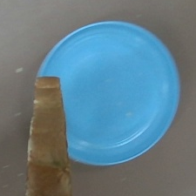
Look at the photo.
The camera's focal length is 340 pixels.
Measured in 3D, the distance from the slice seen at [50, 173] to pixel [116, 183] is 406 millimeters.
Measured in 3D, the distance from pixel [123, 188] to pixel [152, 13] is 264 millimeters.
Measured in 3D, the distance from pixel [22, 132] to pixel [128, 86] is 164 millimeters.
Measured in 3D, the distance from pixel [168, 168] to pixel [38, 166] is 431 millimeters.
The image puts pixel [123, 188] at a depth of 526 millimeters.
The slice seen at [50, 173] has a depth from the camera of 131 millimeters.
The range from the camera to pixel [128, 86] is 485 millimeters.
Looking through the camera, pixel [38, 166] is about 134 millimeters away.
